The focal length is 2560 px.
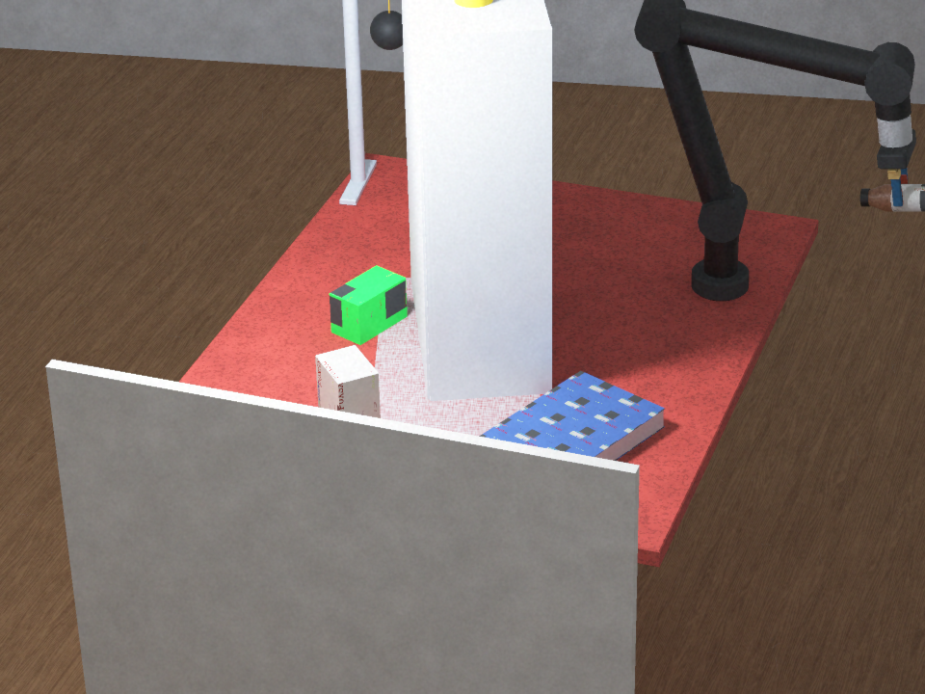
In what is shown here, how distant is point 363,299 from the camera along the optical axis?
4187mm

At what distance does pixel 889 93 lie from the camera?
4053 millimetres

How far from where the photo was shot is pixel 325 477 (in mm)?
3619

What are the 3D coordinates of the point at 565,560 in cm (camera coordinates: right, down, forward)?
(14.2, 29.6, 354.9)

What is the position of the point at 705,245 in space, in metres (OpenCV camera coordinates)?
(0.408, -0.170, 4.296)

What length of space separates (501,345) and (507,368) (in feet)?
0.146

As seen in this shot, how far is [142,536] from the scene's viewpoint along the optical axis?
149.46 inches

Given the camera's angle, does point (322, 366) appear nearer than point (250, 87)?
Yes

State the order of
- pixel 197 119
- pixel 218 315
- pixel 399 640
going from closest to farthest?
pixel 399 640, pixel 218 315, pixel 197 119

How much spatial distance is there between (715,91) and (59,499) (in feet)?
7.852

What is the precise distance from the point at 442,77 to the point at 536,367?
0.532 m

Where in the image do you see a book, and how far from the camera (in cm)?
(583,419), 394.8 cm

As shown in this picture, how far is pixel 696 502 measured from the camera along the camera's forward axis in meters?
5.252

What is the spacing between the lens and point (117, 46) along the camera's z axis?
7.116 m

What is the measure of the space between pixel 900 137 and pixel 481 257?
722 mm

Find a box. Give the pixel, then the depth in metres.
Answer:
(368, 305), 4.191 metres

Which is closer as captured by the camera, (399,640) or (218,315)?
(399,640)

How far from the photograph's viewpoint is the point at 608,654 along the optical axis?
3610mm

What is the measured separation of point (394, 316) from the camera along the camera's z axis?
4257 millimetres
